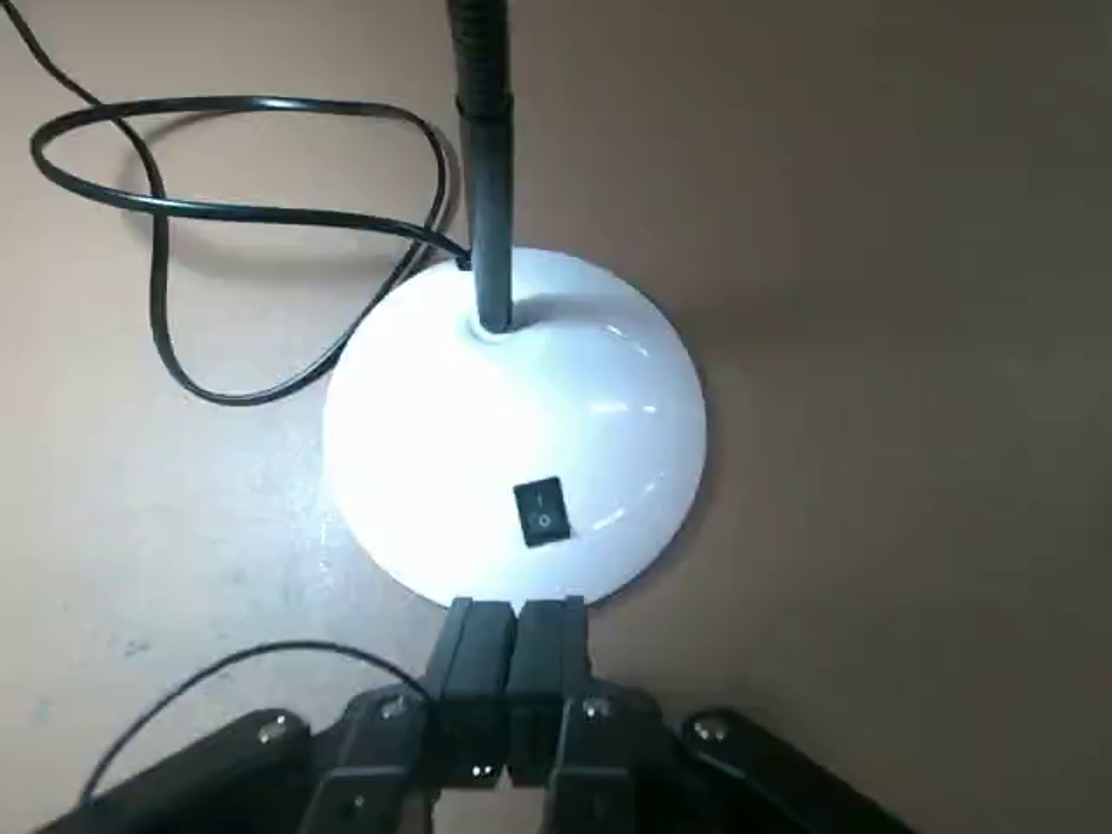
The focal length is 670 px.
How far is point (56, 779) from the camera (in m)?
0.216
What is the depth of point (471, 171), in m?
0.151
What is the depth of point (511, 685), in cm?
11.2
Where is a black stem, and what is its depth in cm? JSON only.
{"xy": [490, 225], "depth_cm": 17.0}
